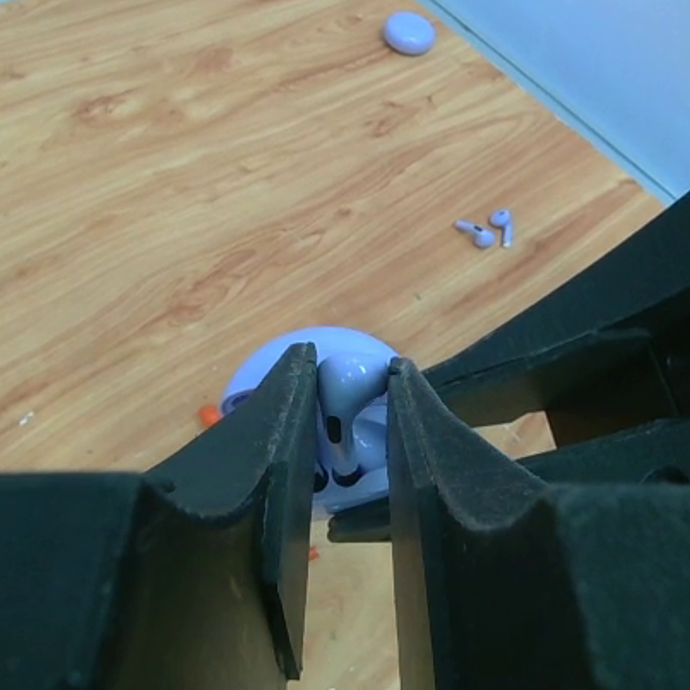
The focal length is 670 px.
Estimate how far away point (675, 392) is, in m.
0.167
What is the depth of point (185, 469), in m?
0.082
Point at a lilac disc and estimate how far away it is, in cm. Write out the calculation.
Location: (406, 31)
Endpoints: (384, 33), (435, 33)
Size in pixels = 435 - 384 = 51 px
Physical size ≈ 5.1 cm
Depth = focal length · physical size / size in pixels = 670 · 5.1 / 51 = 67.0 cm
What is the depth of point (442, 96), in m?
0.620
